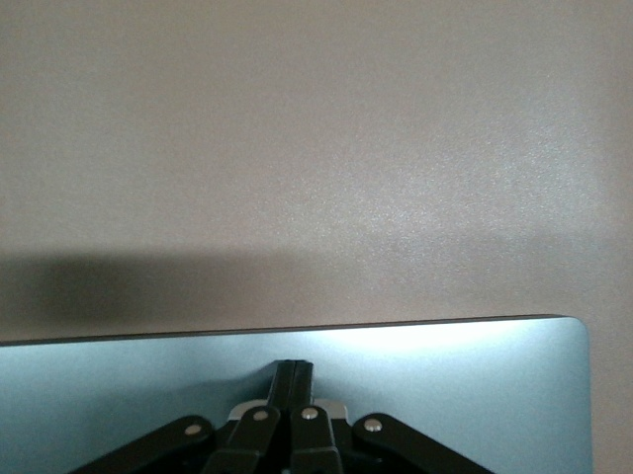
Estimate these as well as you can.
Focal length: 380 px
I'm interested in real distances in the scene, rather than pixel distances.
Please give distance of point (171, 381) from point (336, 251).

8.9 centimetres

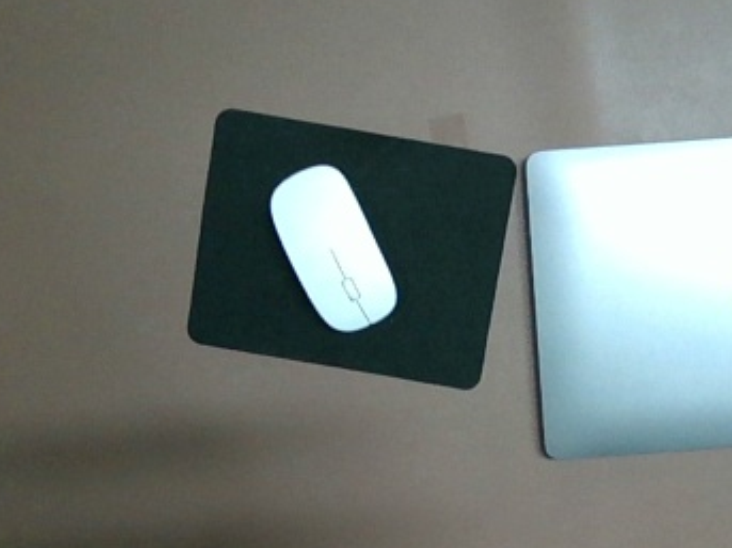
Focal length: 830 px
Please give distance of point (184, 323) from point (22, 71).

20.0 centimetres

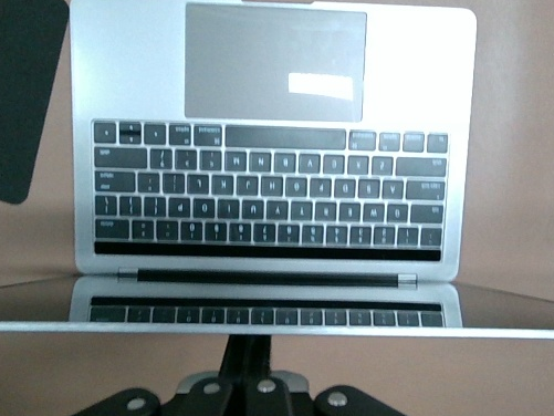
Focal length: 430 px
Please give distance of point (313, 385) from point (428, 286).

12.6 centimetres

